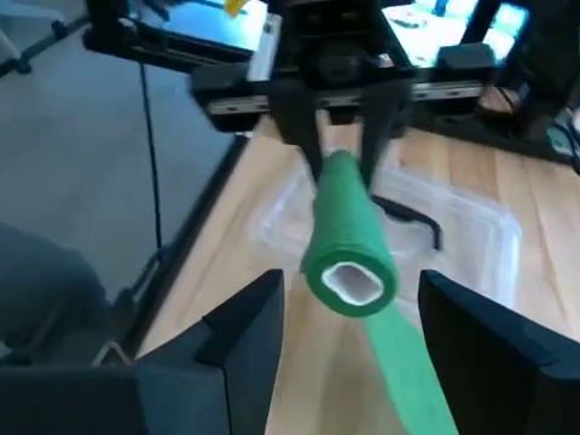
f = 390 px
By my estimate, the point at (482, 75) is 216 millimeters from the camera.
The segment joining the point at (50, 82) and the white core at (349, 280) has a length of 2019 millimeters.
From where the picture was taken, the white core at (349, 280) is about 139 millimeters away.
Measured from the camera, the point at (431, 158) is 497 millimeters away.
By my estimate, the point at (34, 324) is 536 millimeters from the camera.
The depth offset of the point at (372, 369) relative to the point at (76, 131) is -1261 millimeters.
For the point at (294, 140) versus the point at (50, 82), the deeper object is the point at (50, 82).
